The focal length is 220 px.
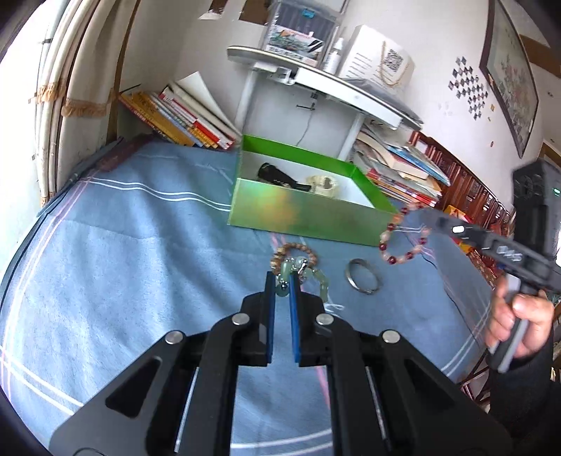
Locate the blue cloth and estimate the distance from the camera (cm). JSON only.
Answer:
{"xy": [140, 246], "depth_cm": 20.9}

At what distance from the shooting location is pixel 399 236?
42.9 centimetres

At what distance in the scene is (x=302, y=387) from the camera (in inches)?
5.80

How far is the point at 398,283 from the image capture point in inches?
11.82

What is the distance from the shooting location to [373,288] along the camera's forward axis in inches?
10.82

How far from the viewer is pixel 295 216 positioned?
29.3 cm

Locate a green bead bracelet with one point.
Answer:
(302,277)

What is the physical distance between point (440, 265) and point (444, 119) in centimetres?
76.0

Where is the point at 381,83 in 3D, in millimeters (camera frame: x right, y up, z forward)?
(284, 390, 460)

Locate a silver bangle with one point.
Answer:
(363, 281)

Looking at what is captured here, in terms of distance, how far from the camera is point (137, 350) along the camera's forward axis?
4.98 inches

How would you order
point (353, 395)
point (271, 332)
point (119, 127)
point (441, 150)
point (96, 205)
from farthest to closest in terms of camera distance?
point (441, 150) > point (119, 127) > point (96, 205) > point (271, 332) > point (353, 395)

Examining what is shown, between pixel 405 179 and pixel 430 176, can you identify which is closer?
pixel 405 179

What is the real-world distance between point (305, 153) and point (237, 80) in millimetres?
303

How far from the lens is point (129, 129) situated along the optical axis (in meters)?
0.385

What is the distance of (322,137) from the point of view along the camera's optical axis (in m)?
0.668

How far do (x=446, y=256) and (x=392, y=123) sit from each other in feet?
1.187

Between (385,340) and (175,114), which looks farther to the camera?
(175,114)

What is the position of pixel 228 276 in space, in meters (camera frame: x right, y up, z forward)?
(-0.055, -0.058, 0.224)

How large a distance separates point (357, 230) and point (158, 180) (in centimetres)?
33.6
